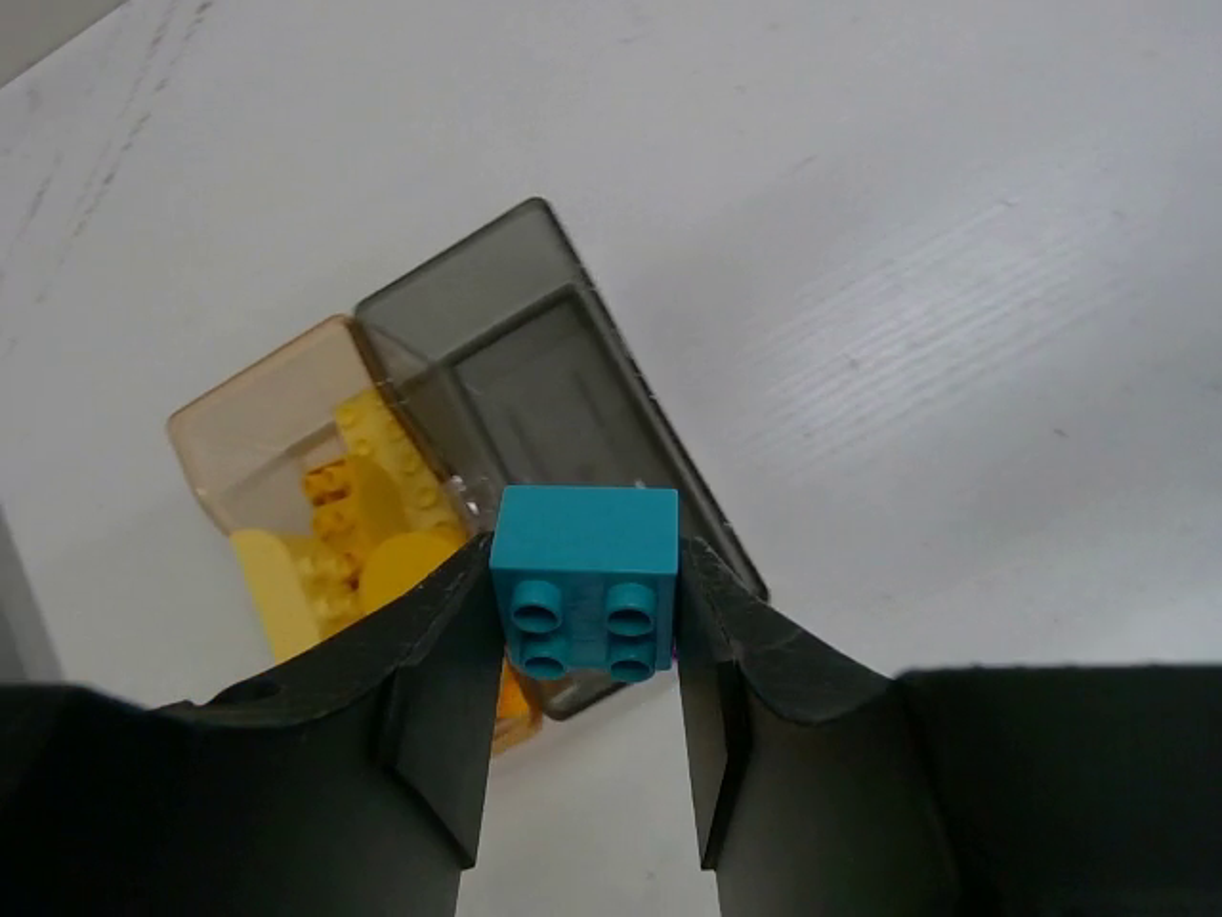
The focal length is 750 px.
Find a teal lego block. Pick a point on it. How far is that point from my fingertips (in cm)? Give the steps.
Where the fingertips would meet: at (587, 550), depth ≈ 14.9 cm
Teal lego block: at (583, 564), depth ≈ 12.4 cm
Ahead = object depth - fingertip depth = 12.4 - 14.9 = -2.5 cm
Right of the fingertips ≈ 0.0 cm
Down from the fingertips ≈ 0.0 cm
Straight-line distance = √(ahead² + right² + down²) = √((-2.5)² + 0.0² + 0.0²) = 2.5 cm
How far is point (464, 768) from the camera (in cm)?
10.5
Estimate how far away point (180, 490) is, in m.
0.340
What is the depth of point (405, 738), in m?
0.076
